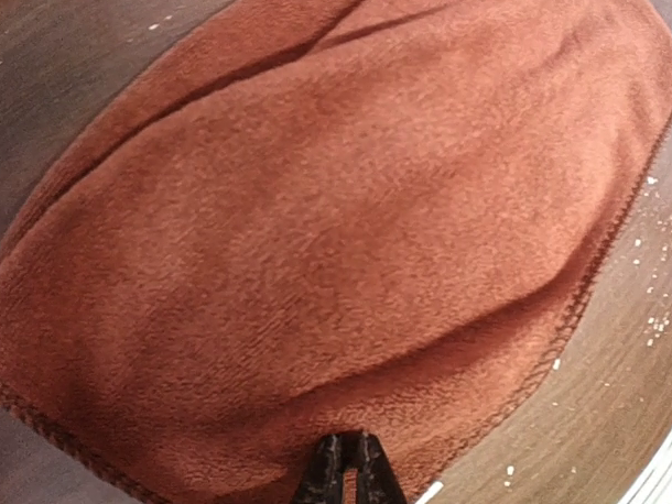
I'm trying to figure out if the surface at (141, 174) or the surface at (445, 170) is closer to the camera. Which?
the surface at (141, 174)

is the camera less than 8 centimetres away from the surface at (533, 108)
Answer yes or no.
no

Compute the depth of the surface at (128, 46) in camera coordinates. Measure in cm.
9.1 centimetres

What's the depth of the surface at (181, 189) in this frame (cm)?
8.7 centimetres

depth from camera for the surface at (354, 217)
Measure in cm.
9.8 centimetres

